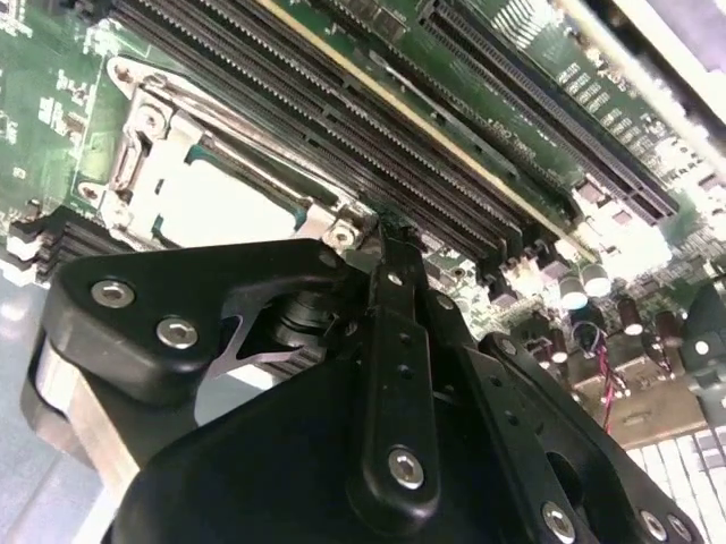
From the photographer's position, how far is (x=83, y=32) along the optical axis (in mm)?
124

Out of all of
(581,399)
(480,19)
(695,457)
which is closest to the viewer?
(480,19)

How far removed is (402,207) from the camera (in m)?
0.149

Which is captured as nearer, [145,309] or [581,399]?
[145,309]

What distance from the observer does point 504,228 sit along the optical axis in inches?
5.75

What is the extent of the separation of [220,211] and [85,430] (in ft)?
0.309

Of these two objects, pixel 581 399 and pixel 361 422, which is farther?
pixel 581 399

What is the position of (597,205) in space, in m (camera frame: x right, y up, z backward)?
(0.072, 0.020, -0.137)

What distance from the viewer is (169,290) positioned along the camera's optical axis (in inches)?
3.07

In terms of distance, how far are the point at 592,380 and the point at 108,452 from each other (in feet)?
0.553

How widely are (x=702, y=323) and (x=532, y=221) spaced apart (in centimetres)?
7.5

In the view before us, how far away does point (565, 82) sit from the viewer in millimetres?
114

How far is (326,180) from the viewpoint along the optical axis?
14.5 cm

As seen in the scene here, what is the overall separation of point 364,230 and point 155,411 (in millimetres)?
97

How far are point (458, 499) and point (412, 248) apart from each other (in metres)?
0.086

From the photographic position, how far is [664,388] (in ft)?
0.541

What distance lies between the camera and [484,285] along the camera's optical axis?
148 mm

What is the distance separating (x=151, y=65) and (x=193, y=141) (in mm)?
23

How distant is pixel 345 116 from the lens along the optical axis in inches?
5.03

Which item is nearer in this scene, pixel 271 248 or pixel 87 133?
pixel 271 248

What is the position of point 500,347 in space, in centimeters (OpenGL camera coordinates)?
(3.6, -2.0, -11.6)

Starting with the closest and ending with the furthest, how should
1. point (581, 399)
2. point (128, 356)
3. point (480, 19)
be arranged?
1. point (128, 356)
2. point (480, 19)
3. point (581, 399)

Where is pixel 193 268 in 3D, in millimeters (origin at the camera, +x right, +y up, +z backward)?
(-32, 0, -86)
